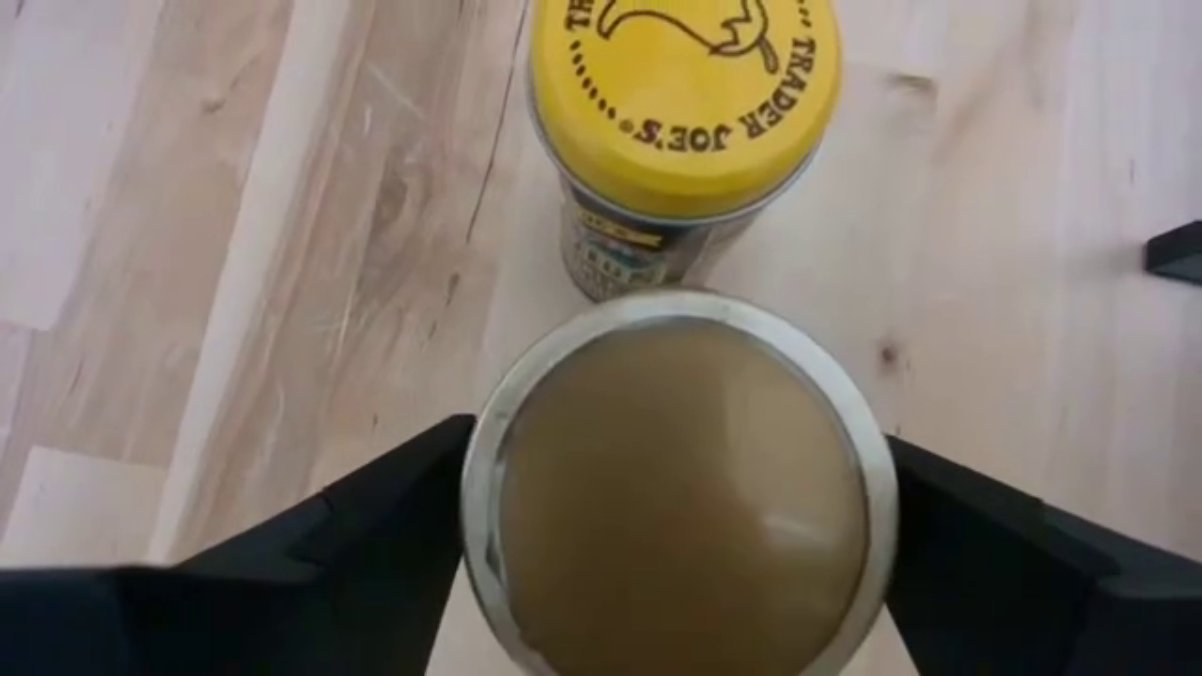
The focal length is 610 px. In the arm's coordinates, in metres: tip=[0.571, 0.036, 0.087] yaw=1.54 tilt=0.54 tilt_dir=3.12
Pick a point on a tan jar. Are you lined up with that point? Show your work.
Tan jar: pixel (678, 492)
Where the gripper would land: (663, 446)
Gap right in the image: about -0.001 m
Gap up in the image: about -0.006 m
Image right, in the arm's axes = (cos(yaw), sin(yaw)) = (cos(1.54), sin(1.54)) = (0.031, 1.000)
Image up, in the arm's axes = (-sin(yaw), cos(yaw)) = (-1.000, 0.031)
Move = gap right * image right + gap up * image up = -0.001 * (0.031, 1.000) + (-0.006) * (-1.000, 0.031) = (0.006, -0.001) m
Target = tip + move = (0.571, 0.036) + (0.006, -0.001) = (0.577, 0.035) m
Length of the move = sqrt(0.006^2 + (-0.001)^2) = 0.006 m
Lined up (within 0.02 m)? 0.006 < 0.02, so yes
